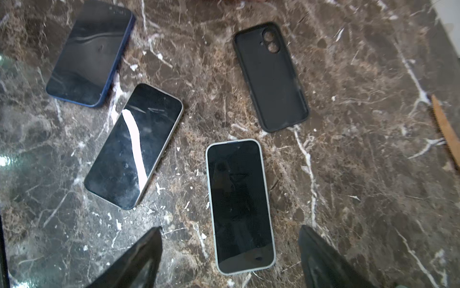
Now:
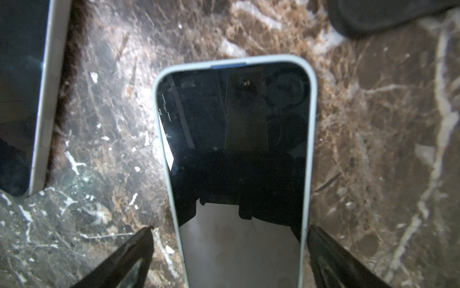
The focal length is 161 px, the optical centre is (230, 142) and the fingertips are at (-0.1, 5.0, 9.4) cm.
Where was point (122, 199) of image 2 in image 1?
[180, 206]
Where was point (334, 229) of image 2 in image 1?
[282, 208]
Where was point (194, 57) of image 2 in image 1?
[218, 140]
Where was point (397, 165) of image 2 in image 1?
[297, 174]
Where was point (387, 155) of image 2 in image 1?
[292, 170]
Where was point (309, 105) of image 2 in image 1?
[260, 154]
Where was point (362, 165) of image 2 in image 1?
[285, 175]
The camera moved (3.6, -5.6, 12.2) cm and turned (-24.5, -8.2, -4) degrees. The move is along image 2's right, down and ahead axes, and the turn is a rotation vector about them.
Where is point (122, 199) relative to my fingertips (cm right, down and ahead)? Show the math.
In image 1: (180, 206)
Lens distortion: small
Without the rotation = (180, 206) rotated by (24.5, 8.2, 4) degrees = (205, 131)
Shift in x = 205 - 122 = 83 px
Pixels from centre = 205 - 230 = -25 px
Depth = (focal length × move right - pixels from centre × move ahead) / shift = (161 × 3.6 - (-25) × 12.2) / 83 = (579.6 - (-305)) / 83 = 884.6 / 83 = 10.7 cm
Right of the camera ≈ -7.2 cm
Down from the camera ≈ 3.5 cm
Offset = (right, down, depth) - fingertips = (-7.2, 3.5, 10.7) - (-0.1, 5.0, 9.4) = (-7.1, -1.5, 1.3) cm
Between the fingers? no
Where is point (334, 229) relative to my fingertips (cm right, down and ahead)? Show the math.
In image 1: (282, 208)
Lens distortion: small
Without the rotation = (282, 208) rotated by (24.5, 8.2, 4) degrees = (301, 141)
Shift in y = 141 - 229 = -88 px
Pixels from centre = 141 - 142 = -1 px
Depth = (focal length × move down - pixels from centre × move ahead) / shift = (161 × (-5.6) - (-1) × 12.2) / (-88) = (-901.6 - (-12.2)) / (-88) = -889.4 / (-88) = 10.1 cm
Right of the camera ≈ 6.6 cm
Down from the camera ≈ 5.1 cm
Offset = (right, down, depth) - fingertips = (6.6, 5.1, 10.1) - (-0.1, 5.0, 9.4) = (6.7, 0.1, 0.7) cm
Between the fingers? no
